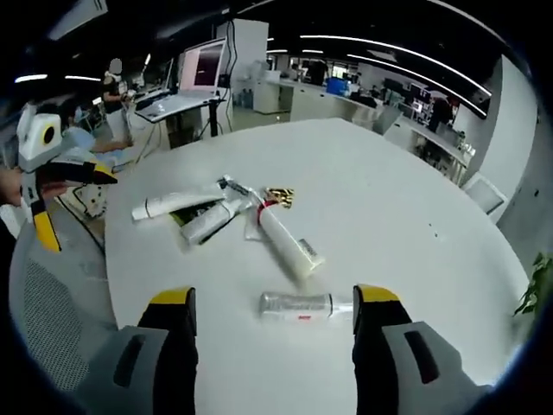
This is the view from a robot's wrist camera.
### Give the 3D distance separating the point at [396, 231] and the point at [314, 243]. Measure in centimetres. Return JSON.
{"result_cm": 19}

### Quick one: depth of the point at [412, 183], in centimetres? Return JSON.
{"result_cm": 48}

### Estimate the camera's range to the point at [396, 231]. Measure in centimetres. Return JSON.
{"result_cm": 32}

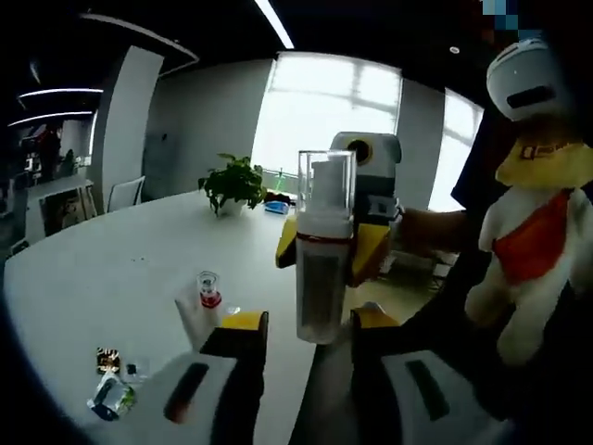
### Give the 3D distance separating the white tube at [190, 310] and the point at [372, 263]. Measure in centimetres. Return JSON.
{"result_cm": 26}

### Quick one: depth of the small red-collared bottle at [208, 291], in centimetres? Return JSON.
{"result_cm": 28}

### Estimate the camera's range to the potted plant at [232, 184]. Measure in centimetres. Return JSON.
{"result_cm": 95}

